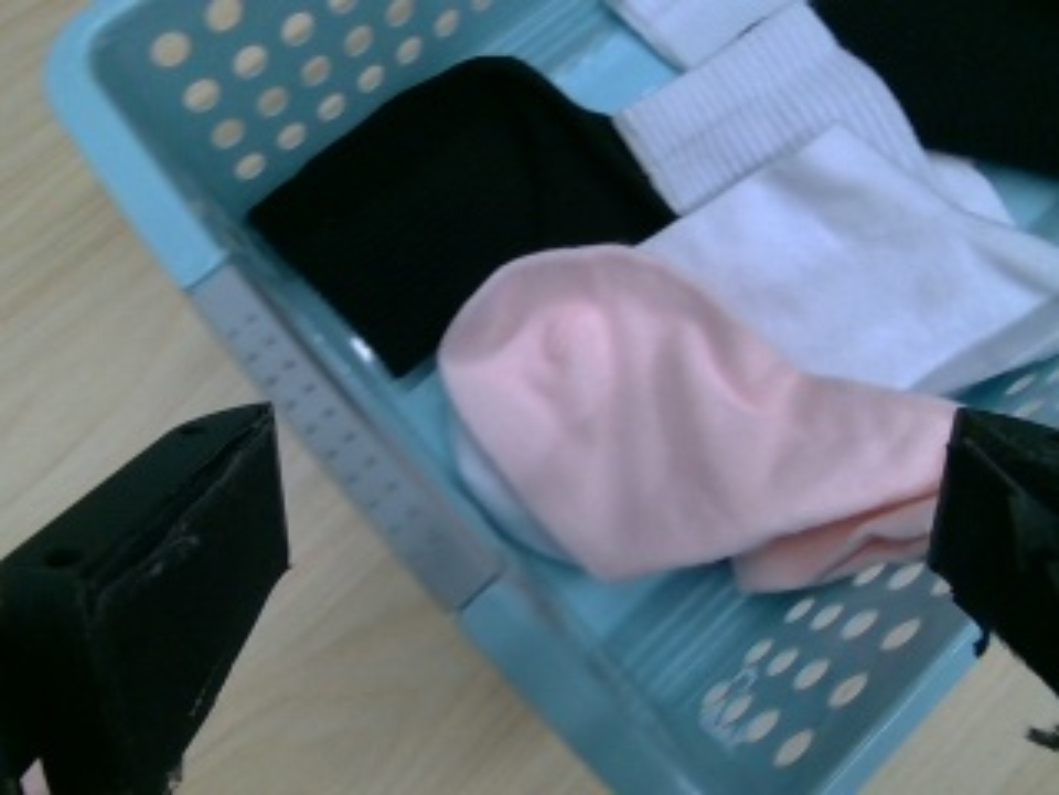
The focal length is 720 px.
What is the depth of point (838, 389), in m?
0.17
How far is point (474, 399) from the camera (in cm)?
19.6
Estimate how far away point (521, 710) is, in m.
0.20
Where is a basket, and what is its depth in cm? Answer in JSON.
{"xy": [709, 687], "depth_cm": 18.6}
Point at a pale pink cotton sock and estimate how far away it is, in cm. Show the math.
Pixel: (686, 455)
Endpoints: (448, 332), (907, 554)
Apparent size = √((907 - 448)² + (554 - 332)²) = 510 px
Actual size ≈ 12.4 cm
Distance from the camera = focal length · actual size / apparent size = 720 · 12.4 / 510 = 17.5 cm
